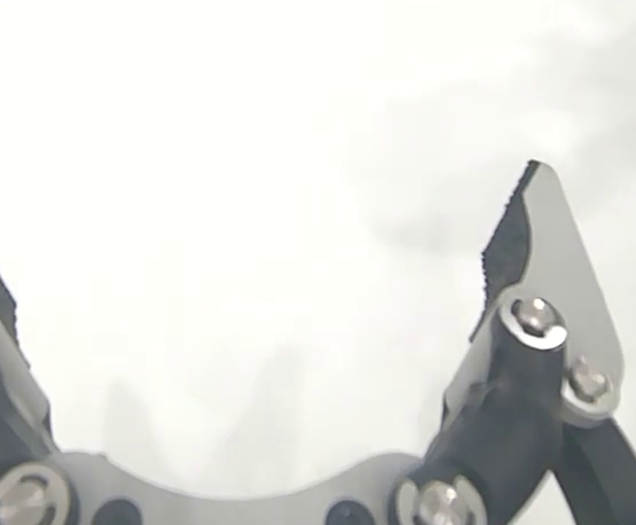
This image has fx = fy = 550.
What is the depth value of point [398, 376]? Answer in a sentence.
In camera coordinates, point [398, 376] has a depth of 24.0 centimetres.

Under 10 centimetres from the camera, point [211, 384]? Yes or no?
no

please estimate depth for point [345, 310]
Answer in a sentence.
Relative to the camera, point [345, 310] sits at a depth of 25.5 centimetres.

Depth reading at point [480, 136]? Answer in a sentence.
The camera sees point [480, 136] at a depth of 32.2 centimetres.

I'd like the distance from the camera to point [131, 285]. Answer in a sentence.
From the lens, point [131, 285] is about 25.1 centimetres away.

